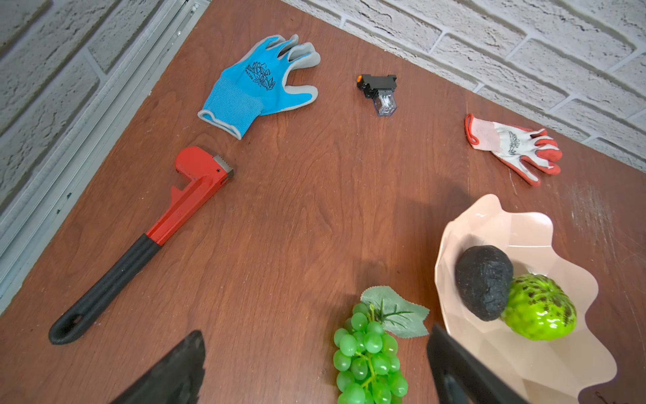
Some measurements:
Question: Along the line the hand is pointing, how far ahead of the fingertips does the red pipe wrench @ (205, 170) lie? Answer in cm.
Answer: Approx. 20.3 cm.

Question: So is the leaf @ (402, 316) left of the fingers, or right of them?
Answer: Right.

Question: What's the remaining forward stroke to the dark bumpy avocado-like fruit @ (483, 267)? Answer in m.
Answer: Approx. 0.164 m.

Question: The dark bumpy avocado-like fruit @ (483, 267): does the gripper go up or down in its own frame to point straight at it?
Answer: Down.

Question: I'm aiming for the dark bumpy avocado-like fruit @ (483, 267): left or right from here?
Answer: Right.

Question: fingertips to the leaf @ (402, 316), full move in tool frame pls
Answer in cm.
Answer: Right by 9.5 cm, down by 13.2 cm, forward by 11.4 cm.

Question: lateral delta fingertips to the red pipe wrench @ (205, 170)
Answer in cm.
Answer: Left by 13.8 cm.

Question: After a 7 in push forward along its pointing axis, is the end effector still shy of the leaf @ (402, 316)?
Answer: No.

